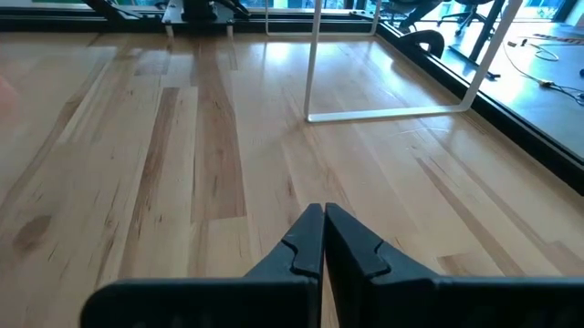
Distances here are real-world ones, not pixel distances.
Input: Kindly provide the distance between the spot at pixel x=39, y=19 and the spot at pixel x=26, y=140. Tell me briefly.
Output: About 0.346 m.
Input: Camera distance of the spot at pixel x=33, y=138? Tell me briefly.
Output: Roughly 0.296 m.
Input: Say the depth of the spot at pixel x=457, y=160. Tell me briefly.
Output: It's 0.315 m away.
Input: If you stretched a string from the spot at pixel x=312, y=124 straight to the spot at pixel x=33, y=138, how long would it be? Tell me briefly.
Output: roughly 0.285 m
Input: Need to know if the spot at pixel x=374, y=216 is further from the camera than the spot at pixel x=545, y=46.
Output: no
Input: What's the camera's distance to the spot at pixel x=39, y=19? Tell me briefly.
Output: Somewhere near 0.500 m.
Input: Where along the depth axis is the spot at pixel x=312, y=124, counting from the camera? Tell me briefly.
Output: That's 0.348 m.
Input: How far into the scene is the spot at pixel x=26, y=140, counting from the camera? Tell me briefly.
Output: About 0.292 m.
